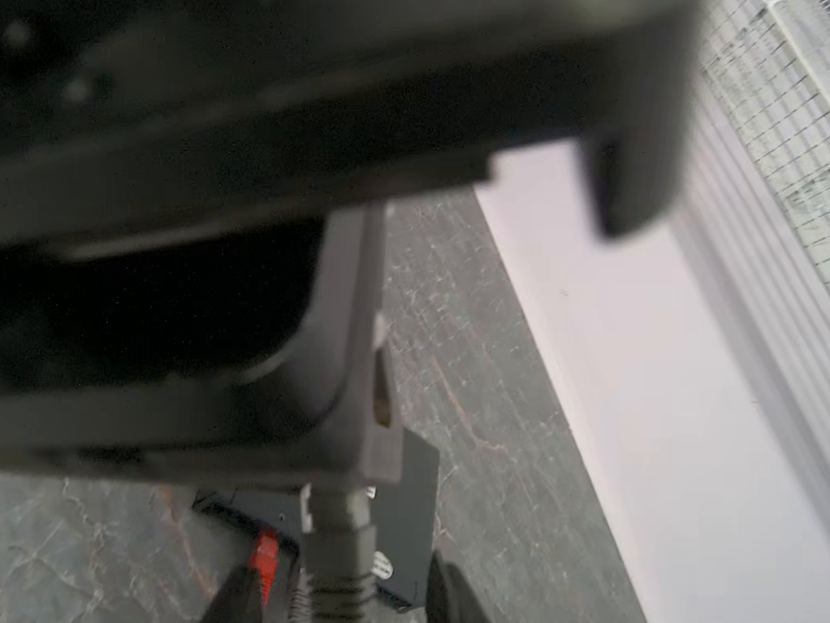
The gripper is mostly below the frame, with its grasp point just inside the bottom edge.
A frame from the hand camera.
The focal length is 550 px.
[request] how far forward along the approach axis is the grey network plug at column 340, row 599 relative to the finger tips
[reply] 5 mm.
